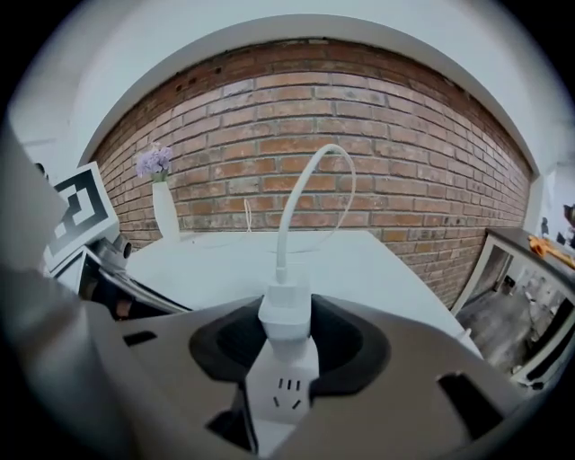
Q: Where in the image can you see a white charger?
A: [286, 316]
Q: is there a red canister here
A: no
